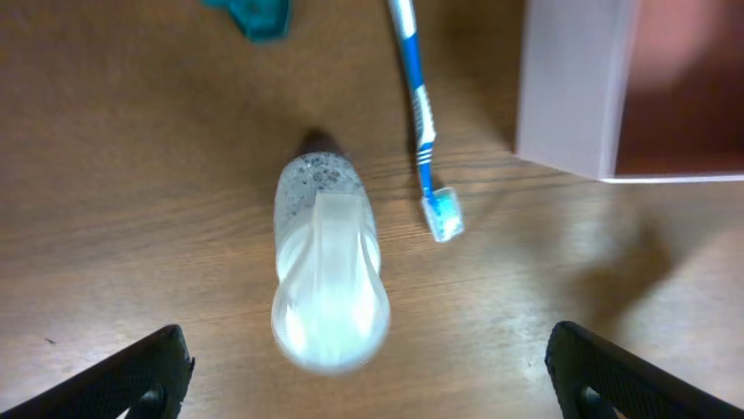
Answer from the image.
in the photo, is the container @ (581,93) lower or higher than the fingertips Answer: In the photo, the container @ (581,93) appears higher than the fingertips.
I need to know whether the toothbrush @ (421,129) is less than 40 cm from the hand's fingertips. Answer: yes
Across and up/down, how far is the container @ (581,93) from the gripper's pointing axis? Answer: It's 0.110 m to the right and 0.041 m up in the gripper's frame.
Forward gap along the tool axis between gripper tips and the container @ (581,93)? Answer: About 0.134 m, forward only.
